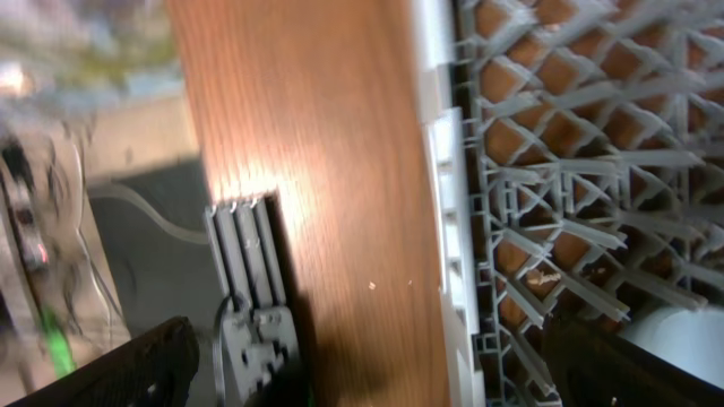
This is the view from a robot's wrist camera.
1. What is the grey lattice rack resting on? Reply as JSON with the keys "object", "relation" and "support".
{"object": "grey lattice rack", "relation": "on", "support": "brown wooden surface"}
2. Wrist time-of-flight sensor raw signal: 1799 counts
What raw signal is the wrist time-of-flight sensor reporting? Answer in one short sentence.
The wrist time-of-flight sensor reports a raw signal of 1799 counts.
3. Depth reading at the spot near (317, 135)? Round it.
14 inches
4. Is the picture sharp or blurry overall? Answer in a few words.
Blurry in many places
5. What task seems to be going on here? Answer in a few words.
Possibly handling items at a dish rack
